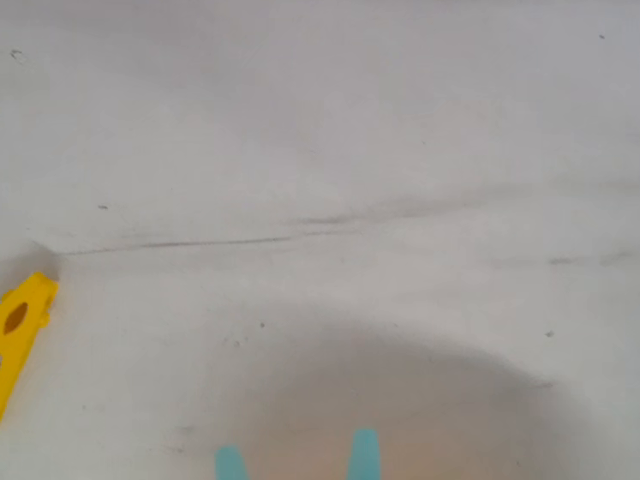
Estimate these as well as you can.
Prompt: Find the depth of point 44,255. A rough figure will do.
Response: 20 centimeters.

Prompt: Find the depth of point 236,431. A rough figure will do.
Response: 23 centimeters.

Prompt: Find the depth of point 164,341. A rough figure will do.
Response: 22 centimeters.

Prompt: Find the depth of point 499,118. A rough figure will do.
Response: 26 centimeters.

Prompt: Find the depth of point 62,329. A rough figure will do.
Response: 21 centimeters.

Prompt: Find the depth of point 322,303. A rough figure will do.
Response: 24 centimeters.

